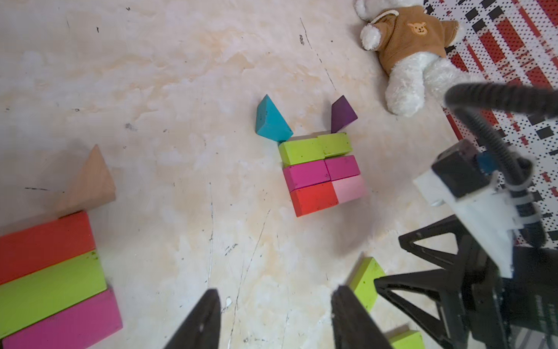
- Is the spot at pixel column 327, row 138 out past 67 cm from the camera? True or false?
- false
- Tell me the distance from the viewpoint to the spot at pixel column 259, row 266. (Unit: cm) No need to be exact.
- approximately 28 cm
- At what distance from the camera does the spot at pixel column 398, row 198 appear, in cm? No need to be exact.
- approximately 42 cm
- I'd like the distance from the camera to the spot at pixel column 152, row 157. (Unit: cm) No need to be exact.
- approximately 26 cm
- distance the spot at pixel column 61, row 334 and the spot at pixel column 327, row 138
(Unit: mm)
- approximately 323 mm
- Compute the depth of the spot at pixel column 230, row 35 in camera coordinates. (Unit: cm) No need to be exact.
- approximately 36 cm
